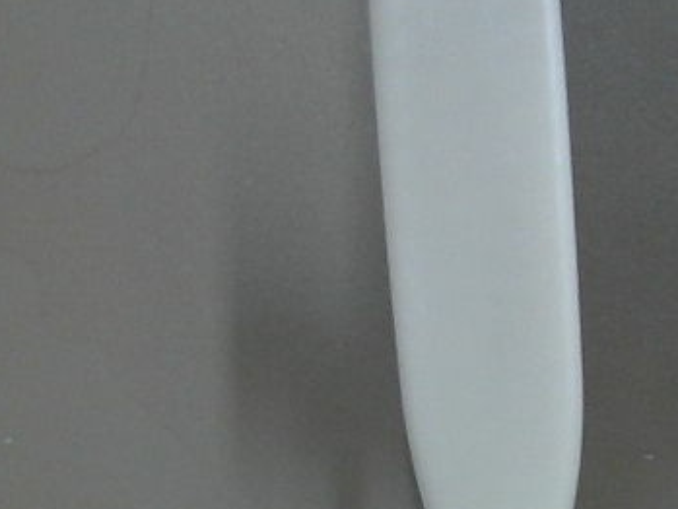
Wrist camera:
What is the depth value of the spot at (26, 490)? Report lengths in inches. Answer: 9.9
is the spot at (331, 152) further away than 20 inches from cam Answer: No.
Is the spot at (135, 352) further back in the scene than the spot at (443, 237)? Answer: Yes.
